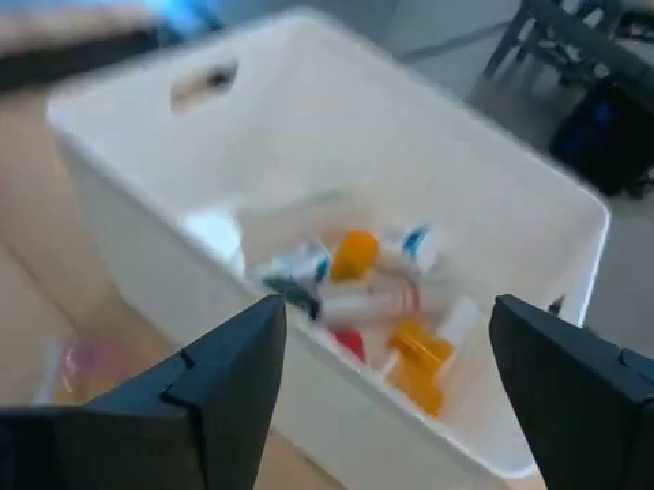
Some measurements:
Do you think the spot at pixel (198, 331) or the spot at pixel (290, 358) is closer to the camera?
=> the spot at pixel (290, 358)
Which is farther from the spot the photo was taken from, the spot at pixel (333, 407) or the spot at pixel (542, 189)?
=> the spot at pixel (542, 189)
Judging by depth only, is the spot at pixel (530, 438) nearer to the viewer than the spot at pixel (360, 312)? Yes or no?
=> yes
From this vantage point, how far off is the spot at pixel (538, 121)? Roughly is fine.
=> about 2.59 metres
